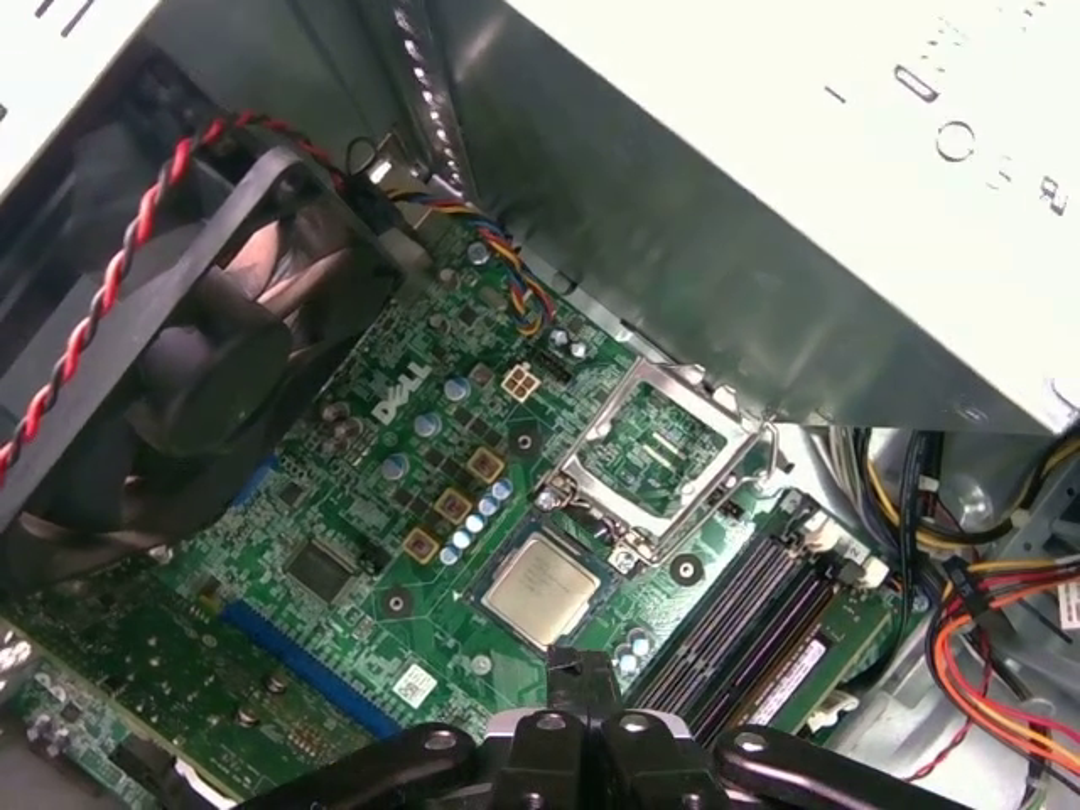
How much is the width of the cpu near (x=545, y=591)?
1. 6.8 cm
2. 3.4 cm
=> 2.
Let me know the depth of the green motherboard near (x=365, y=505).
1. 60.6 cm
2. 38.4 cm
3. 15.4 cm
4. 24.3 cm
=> 4.
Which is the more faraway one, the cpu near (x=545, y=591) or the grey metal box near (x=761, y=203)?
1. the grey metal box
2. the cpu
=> 2.
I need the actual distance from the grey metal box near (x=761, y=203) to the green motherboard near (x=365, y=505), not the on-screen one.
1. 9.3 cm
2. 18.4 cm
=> 2.
